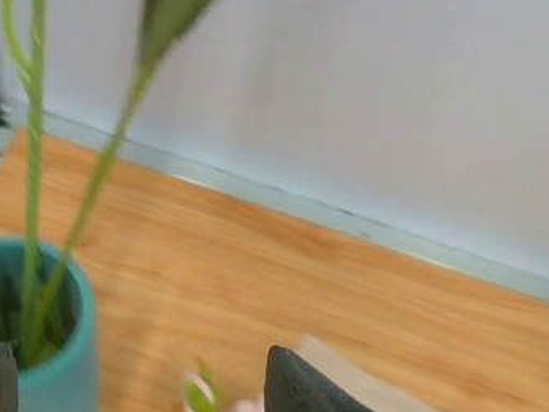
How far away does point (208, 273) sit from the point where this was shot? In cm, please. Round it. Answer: About 56 cm from the camera.
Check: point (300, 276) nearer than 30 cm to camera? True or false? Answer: false
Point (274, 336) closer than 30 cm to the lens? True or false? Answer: false
